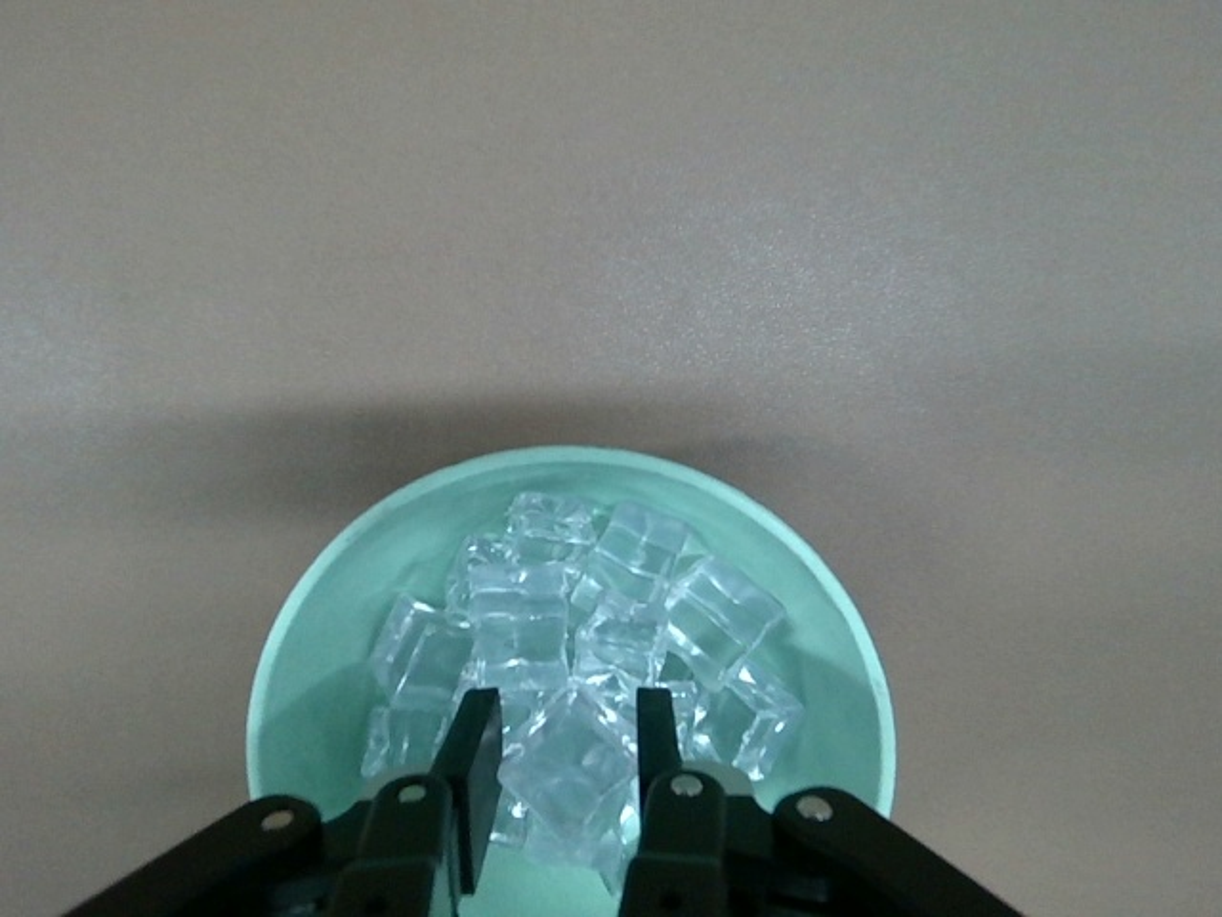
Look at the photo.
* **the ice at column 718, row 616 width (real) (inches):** 0.9
